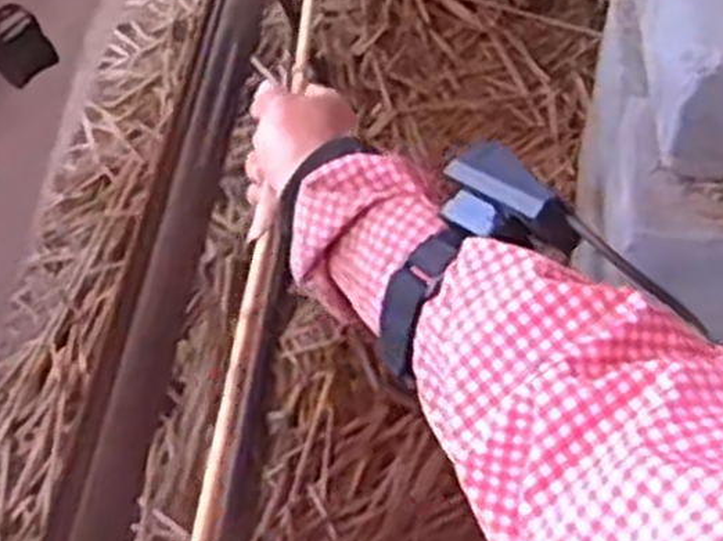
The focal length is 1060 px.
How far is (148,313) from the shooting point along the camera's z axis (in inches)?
46.52

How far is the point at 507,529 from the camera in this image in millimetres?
408

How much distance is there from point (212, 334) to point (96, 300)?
184 mm

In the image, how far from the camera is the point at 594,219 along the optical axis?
1.413 m

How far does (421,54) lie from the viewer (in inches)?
73.32

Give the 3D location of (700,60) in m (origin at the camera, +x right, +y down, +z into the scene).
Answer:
(0.340, -0.212, 1.034)

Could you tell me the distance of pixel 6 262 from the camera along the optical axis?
1052mm

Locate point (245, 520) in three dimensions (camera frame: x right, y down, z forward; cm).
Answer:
(-14.7, 31.6, 139.9)

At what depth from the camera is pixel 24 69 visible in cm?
101.9

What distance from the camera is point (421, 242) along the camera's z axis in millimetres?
501

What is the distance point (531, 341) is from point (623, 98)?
0.928 meters

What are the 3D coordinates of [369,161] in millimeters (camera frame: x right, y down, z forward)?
(4, -56, 528)

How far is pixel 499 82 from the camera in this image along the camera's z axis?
1.823 metres

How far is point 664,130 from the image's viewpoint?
3.795 ft

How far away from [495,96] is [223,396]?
712 millimetres

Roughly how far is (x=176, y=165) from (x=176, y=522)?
46.1 cm

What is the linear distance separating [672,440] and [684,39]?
82.2cm
